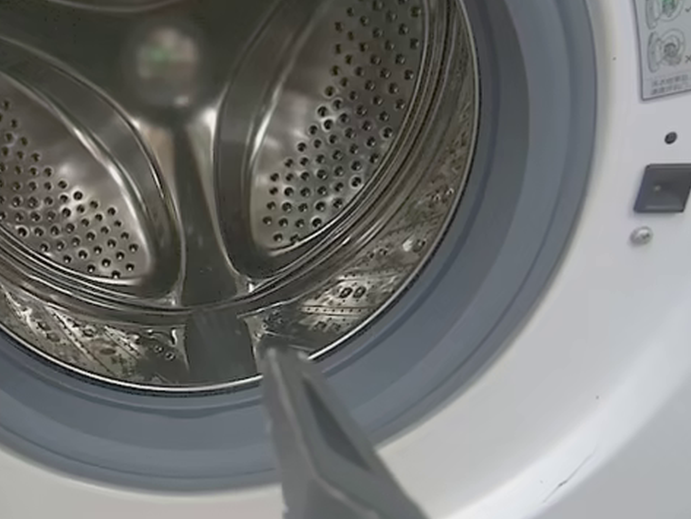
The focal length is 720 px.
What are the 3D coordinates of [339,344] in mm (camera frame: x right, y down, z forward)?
(-4, 52, 451)

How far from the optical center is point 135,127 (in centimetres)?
67.8

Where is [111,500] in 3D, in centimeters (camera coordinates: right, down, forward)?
(-12.9, 13.7, 38.4)

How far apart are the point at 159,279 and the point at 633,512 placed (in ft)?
1.59

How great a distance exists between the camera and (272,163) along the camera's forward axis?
73.4cm

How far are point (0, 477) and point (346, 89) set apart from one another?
1.627 feet

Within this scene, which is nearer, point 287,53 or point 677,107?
point 677,107

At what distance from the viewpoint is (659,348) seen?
0.40 metres

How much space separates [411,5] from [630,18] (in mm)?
405

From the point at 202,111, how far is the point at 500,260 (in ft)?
1.32

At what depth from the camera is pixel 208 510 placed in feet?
1.31

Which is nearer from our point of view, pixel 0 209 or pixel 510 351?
pixel 510 351

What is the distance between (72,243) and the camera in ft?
2.35

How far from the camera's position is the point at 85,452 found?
0.37 metres

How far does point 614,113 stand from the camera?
1.164 ft

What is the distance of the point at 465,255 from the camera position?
1.316 ft

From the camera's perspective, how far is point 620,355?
408 millimetres

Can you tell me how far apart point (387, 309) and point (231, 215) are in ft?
1.12

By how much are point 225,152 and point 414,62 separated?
192 millimetres

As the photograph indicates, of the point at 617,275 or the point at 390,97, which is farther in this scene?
the point at 390,97

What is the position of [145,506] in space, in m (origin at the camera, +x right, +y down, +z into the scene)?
(-0.110, 0.141, 0.389)
